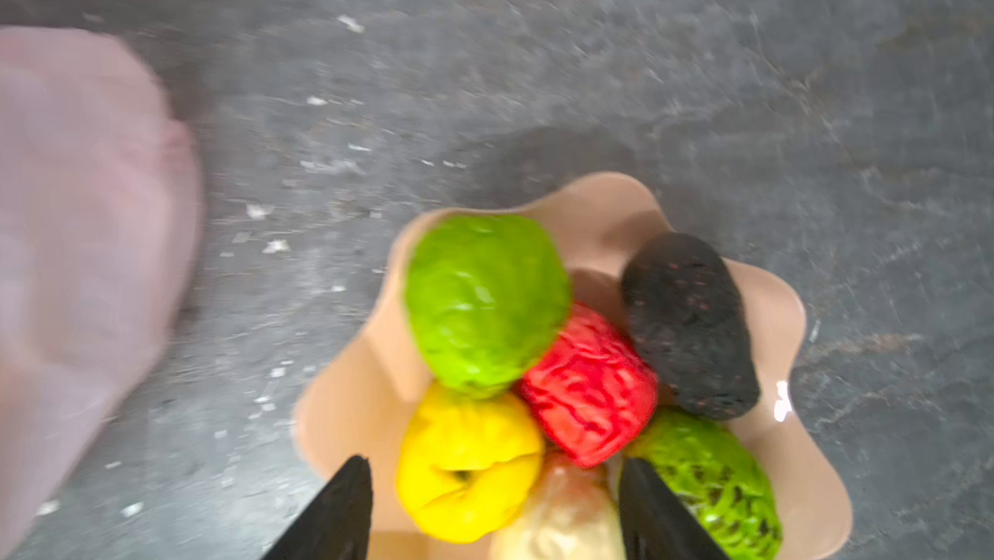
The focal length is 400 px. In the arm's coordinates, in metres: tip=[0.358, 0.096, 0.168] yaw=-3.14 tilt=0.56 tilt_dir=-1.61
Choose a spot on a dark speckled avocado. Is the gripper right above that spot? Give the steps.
Dark speckled avocado: pixel (681, 295)
Where the gripper would land: (500, 396)
Offset right in the image: about 0.076 m
Offset up in the image: about 0.039 m
Image right, in the arm's axes = (cos(yaw), sin(yaw)) = (cos(-3.14), sin(-3.14)) = (-1.000, -0.002)
Image up, in the arm's axes = (-sin(yaw), cos(yaw)) = (0.002, -1.000)
Move = offset right * image right + offset up * image up = 0.076 * (-1.000, -0.002) + 0.039 * (0.002, -1.000) = (-0.076, -0.039) m
Target = tip + move = (0.358, 0.096) + (-0.076, -0.039) = (0.282, 0.057) m
Length of the move = sqrt((-0.076)^2 + (-0.039)^2) = 0.085 m
Lined up (within 0.02 m)? 0.085 >= 0.02, so no
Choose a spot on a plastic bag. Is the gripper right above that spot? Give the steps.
Plastic bag: pixel (71, 164)
Where the gripper would land: (500, 396)
Offset right in the image: about -0.189 m
Offset up in the image: about 0.089 m
Image right, in the arm's axes = (cos(yaw), sin(yaw)) = (cos(-3.14), sin(-3.14)) = (-1.000, -0.002)
Image up, in the arm's axes = (-sin(yaw), cos(yaw)) = (0.002, -1.000)
Move = offset right * image right + offset up * image up = -0.189 * (-1.000, -0.002) + 0.089 * (0.002, -1.000) = (0.189, -0.089) m
Target = tip + move = (0.358, 0.096) + (0.189, -0.089) = (0.547, 0.007) m
Length of the move = sqrt(0.189^2 + (-0.089)^2) = 0.209 m
Lined up (within 0.02 m)? 0.209 >= 0.02, so no
